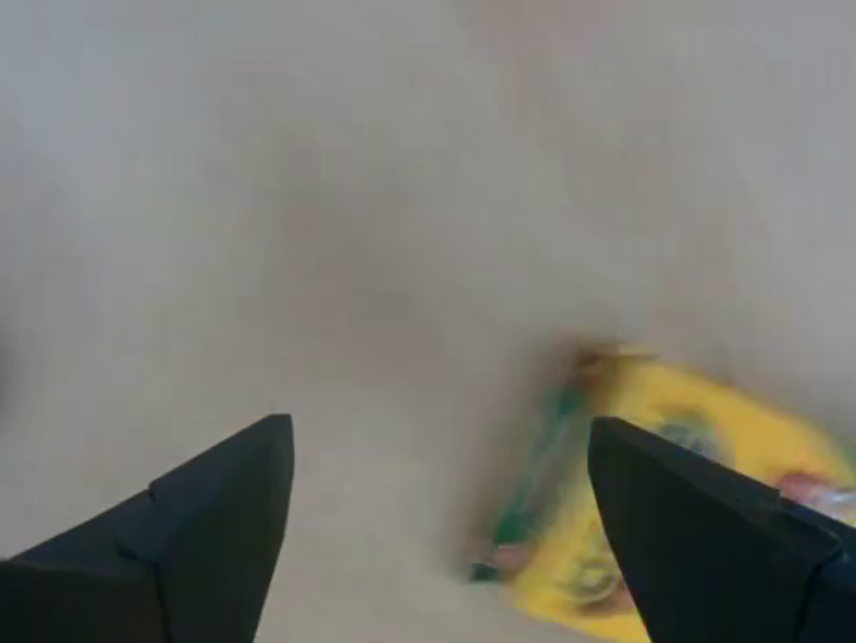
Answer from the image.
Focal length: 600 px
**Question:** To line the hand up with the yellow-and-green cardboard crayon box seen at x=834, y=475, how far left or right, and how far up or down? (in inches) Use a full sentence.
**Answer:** For a straight-on approach to the yellow-and-green cardboard crayon box seen at x=834, y=475, shift the end effector 4.0 inches right and 1.0 inches down.

